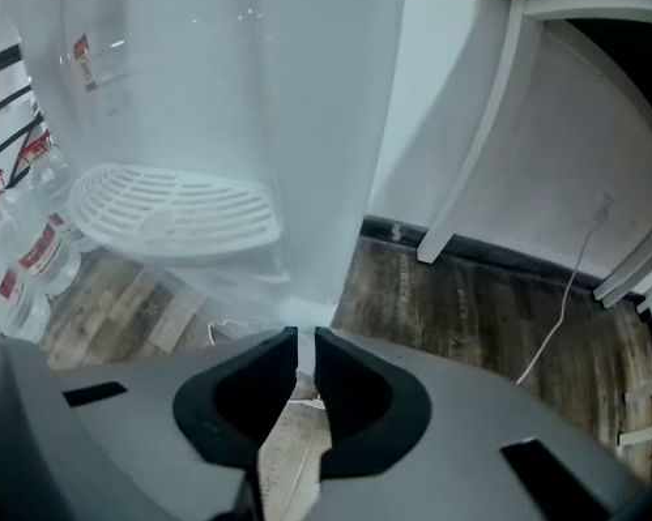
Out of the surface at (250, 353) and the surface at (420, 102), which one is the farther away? surface at (420, 102)
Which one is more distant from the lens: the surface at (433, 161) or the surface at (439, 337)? surface at (439, 337)
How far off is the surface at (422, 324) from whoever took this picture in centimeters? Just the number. 51.2
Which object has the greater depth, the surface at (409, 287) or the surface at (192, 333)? surface at (409, 287)
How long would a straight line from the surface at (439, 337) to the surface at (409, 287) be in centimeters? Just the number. 16.0
